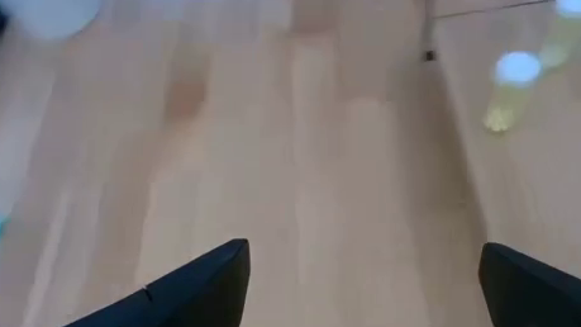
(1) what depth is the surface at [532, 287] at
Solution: 0.076 metres
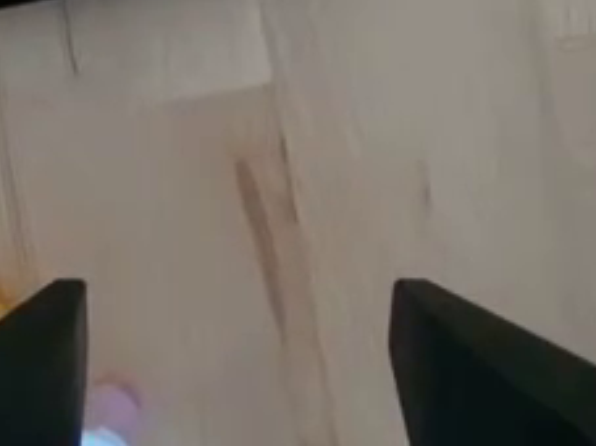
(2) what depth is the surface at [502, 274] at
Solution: 0.312 metres
